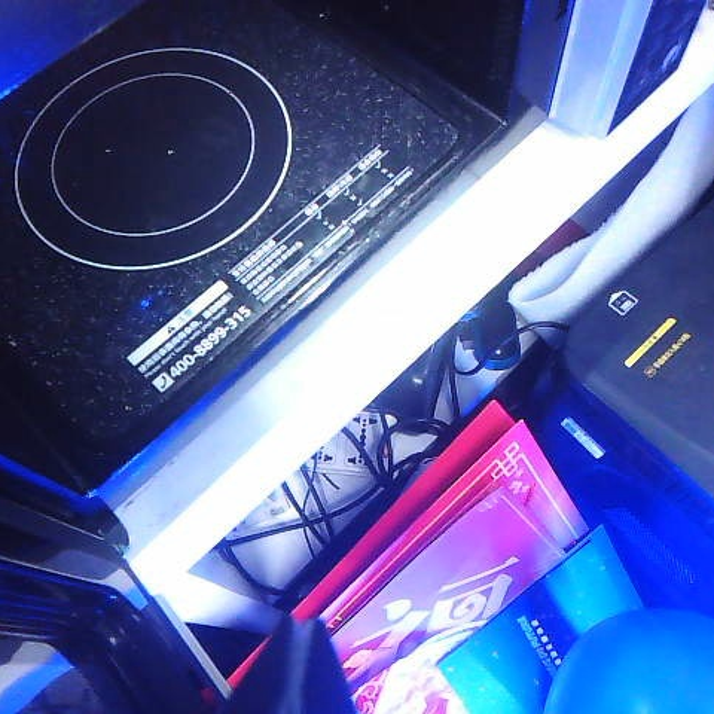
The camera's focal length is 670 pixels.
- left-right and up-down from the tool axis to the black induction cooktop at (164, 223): Left 105 millimeters and down 35 millimeters
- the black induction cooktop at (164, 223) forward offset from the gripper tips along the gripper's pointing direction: 293 millimeters
